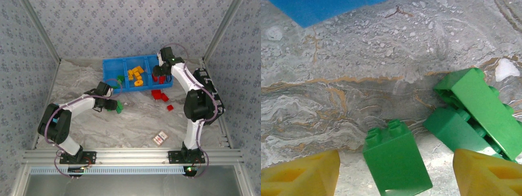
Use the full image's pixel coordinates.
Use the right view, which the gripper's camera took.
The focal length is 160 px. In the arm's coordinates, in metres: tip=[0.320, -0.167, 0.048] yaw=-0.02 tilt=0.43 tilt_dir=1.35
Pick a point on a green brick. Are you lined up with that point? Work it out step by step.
Green brick: at (397, 161)
Going straight down, the gripper lands at: (395, 158)
Offset right in the image ≈ 0.002 m
Offset up in the image ≈ -0.003 m
Image right, in the arm's axes = (cos(yaw), sin(yaw)) = (cos(-0.02), sin(-0.02)) = (1.000, -0.020)
Image up, in the arm's axes = (-sin(yaw), cos(yaw)) = (0.020, 1.000)
Move = offset right × image right + offset up × image up = 0.002 × (1.000, -0.020) + (-0.003) × (0.020, 1.000) = (0.002, -0.003) m
New position = tip + move = (0.320, -0.167) + (0.002, -0.003) = (0.322, -0.170) m
Distance to move = √(0.002² + (-0.003)²) = 0.004 m
Lined up (within 0.02 m)? 0.004 < 0.02, so yes
